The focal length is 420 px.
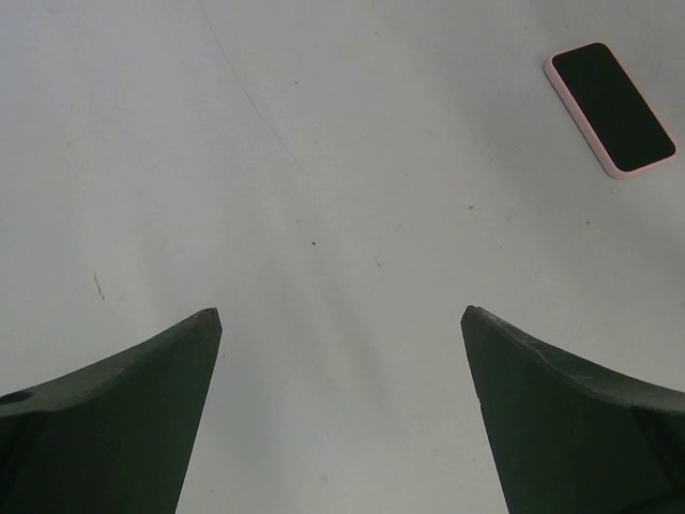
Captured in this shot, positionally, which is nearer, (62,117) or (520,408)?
(520,408)

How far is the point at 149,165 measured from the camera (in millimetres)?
392

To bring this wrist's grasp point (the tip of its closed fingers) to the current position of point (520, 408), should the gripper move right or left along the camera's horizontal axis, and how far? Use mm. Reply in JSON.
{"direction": "right", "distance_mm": 45}

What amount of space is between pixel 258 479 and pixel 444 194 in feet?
0.960

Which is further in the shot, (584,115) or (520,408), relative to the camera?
(584,115)

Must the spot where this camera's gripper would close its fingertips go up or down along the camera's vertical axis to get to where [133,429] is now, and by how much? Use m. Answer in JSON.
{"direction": "down", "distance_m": 0.019}

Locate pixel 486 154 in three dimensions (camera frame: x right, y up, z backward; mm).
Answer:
(139, 105, -412)

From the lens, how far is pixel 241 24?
0.446 metres

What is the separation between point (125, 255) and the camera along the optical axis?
14.42 inches

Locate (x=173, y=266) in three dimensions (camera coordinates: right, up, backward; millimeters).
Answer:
(-151, -5, -365)

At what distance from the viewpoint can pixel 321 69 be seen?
1.422ft

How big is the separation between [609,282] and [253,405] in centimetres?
33.3

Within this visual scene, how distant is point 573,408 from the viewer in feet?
0.256

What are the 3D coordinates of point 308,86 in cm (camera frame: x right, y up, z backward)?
(-3.8, 17.8, -42.6)

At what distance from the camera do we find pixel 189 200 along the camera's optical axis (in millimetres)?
384

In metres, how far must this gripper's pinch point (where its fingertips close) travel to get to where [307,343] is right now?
0.211

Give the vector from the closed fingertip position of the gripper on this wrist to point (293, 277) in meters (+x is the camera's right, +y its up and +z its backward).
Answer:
(-0.044, 0.002, -0.218)

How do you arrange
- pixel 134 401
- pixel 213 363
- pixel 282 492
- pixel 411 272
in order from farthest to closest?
pixel 411 272, pixel 282 492, pixel 213 363, pixel 134 401

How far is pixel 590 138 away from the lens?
1.365 feet

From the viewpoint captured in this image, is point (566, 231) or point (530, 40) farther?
point (530, 40)

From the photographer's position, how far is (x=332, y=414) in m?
0.336

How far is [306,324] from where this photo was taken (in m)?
0.356

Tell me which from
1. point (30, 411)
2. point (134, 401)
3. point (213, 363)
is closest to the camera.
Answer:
point (30, 411)

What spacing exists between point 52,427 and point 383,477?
1.000 ft

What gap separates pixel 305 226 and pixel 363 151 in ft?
0.314

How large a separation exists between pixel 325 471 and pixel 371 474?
0.118 feet
